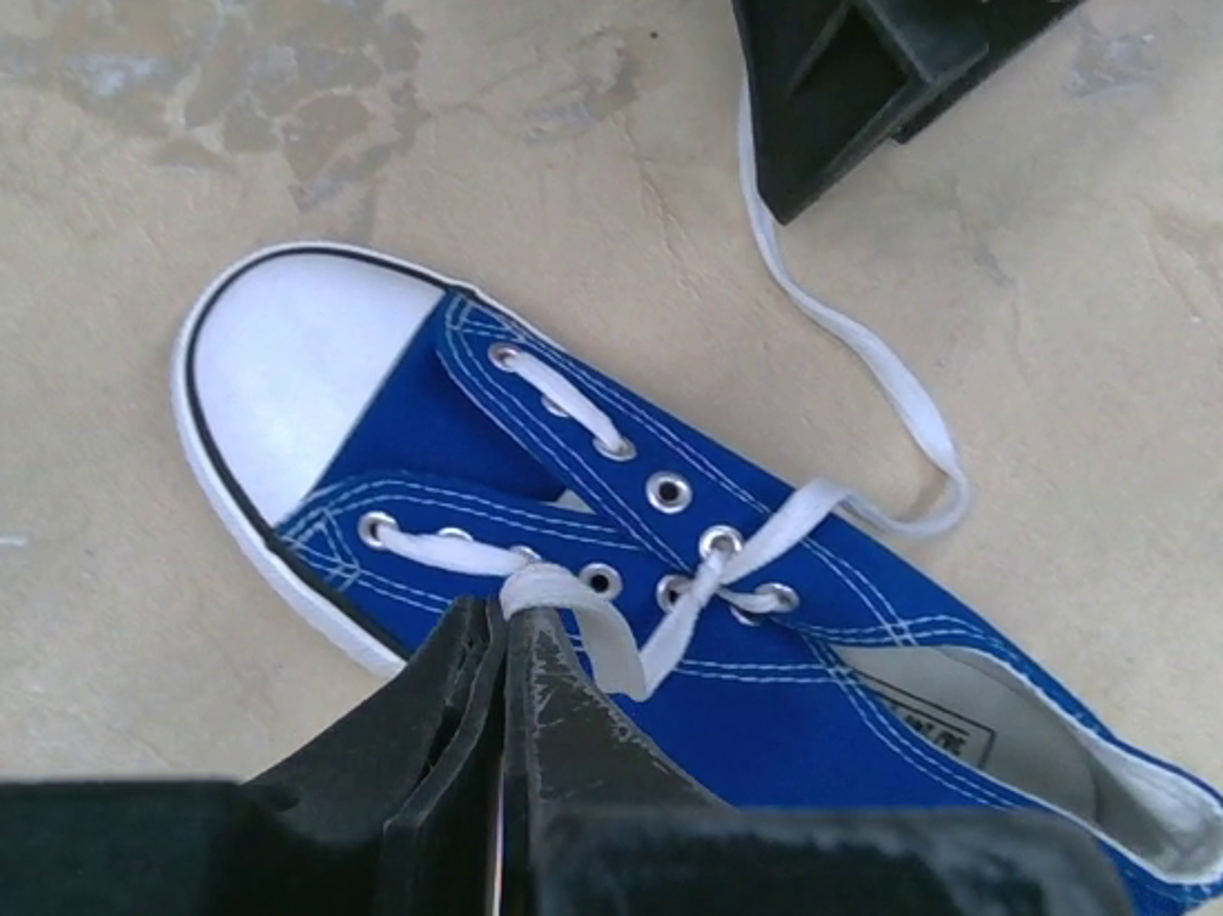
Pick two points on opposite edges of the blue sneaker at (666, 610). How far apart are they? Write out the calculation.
Real size: about 24.1 cm
Edge pixels: (177, 348), (1206, 899)
Size in pixels = sqrt((1206 - 177)^2 + (899 - 348)^2) = 1167 px
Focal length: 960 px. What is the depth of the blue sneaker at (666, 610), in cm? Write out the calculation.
Depth = focal length * real size / size in pixels = 960 * 24.1 / 1167 = 19.8 cm
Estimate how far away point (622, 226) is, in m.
0.279
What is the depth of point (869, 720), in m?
0.210
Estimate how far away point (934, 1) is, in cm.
18.5
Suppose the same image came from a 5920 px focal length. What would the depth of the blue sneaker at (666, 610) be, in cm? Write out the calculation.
Depth = focal length * real size / size in pixels = 5920 * 24.1 / 1167 = 122.3 cm
